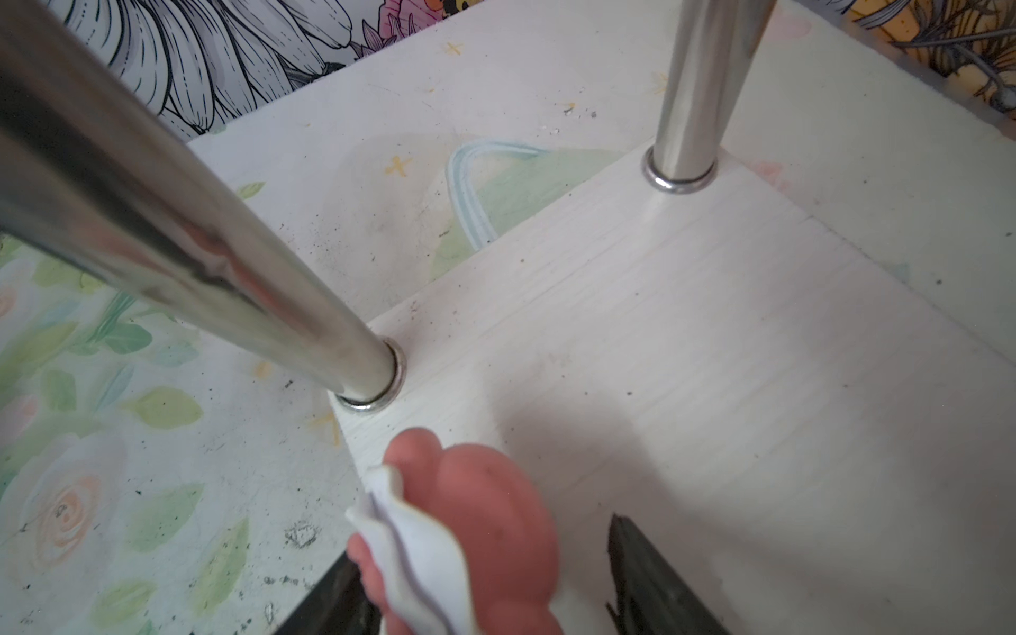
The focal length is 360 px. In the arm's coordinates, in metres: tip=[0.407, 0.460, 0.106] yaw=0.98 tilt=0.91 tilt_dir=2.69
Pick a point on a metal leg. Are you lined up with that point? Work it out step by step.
Metal leg: at (220, 263)
Where the gripper would land if lowered straight down: (493, 540)
Gap right in the image ≈ -0.046 m
Gap up in the image ≈ 0.050 m
Image right, in the arm's axes = (cos(yaw), sin(yaw)) = (cos(0.98), sin(0.98)) = (0.557, 0.830)
Image up, in the arm's axes = (-sin(yaw), cos(yaw)) = (-0.830, 0.557)
Move = gap right × image right + gap up × image up = -0.046 × (0.557, 0.830) + 0.050 × (-0.830, 0.557) = (-0.067, -0.010) m
Target = tip + move = (0.407, 0.460) + (-0.067, -0.010) = (0.340, 0.450) m
Distance to move = √((-0.067)² + (-0.010)²) = 0.068 m
Lined up (within 0.02 m)? 0.068 ≥ 0.02, so no
